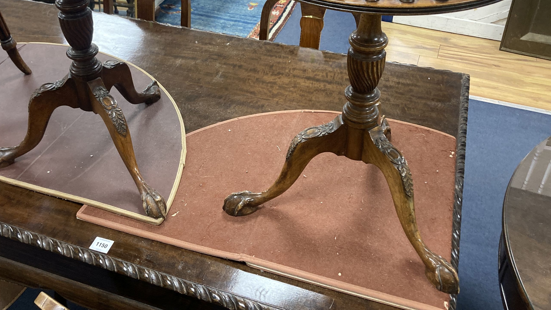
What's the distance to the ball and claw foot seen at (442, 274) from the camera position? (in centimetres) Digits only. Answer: 110.4
